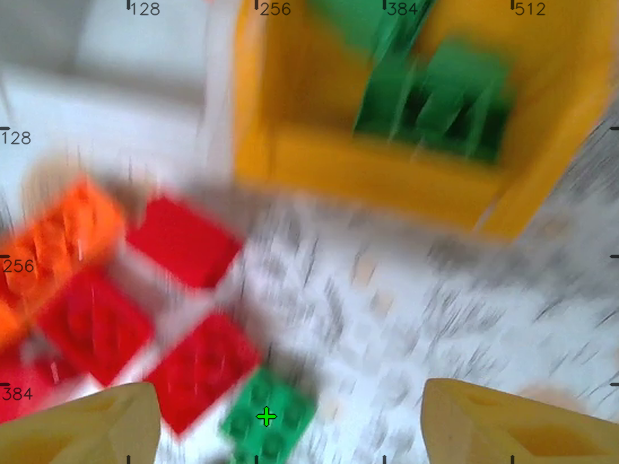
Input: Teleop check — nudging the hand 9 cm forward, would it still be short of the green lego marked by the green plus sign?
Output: No.
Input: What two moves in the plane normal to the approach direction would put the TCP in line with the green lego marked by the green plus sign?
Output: 0.9 cm left, then 7.7 cm down.
